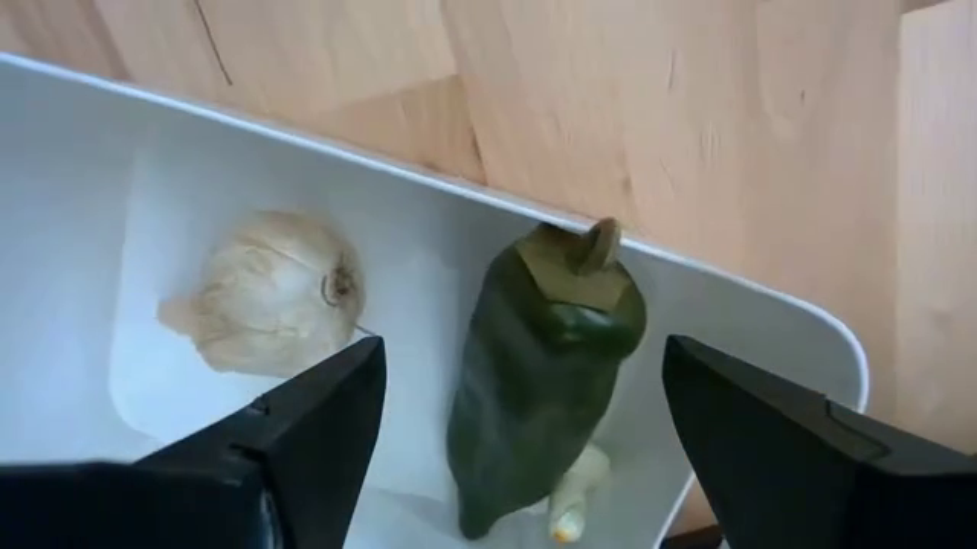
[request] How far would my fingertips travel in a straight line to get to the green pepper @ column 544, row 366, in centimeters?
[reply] 0.4
